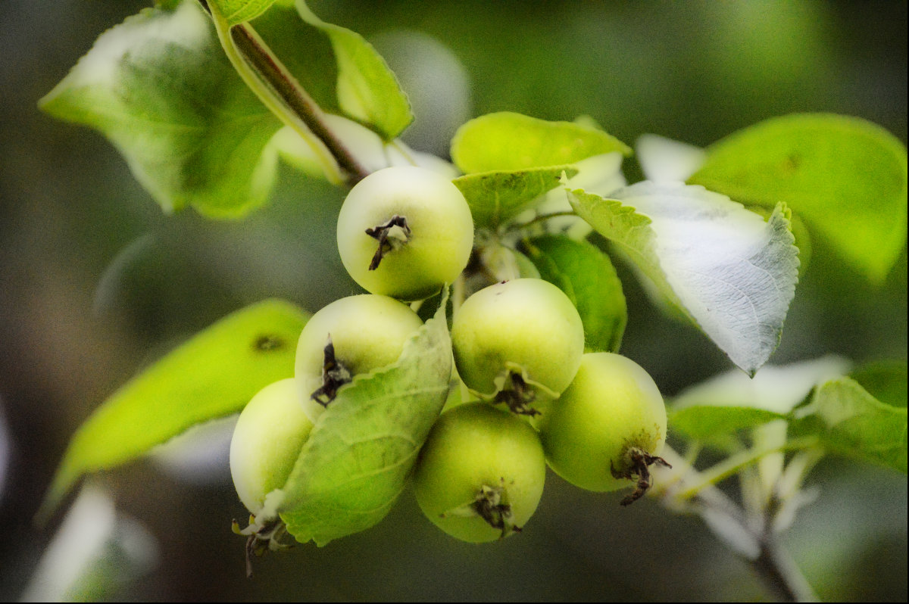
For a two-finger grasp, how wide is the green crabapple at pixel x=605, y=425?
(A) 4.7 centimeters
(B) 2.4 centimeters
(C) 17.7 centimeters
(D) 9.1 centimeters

B

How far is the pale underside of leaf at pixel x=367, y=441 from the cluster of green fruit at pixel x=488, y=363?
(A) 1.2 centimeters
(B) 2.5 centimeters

B

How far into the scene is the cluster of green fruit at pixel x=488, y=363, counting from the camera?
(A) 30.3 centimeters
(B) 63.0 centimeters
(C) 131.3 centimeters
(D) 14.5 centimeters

D

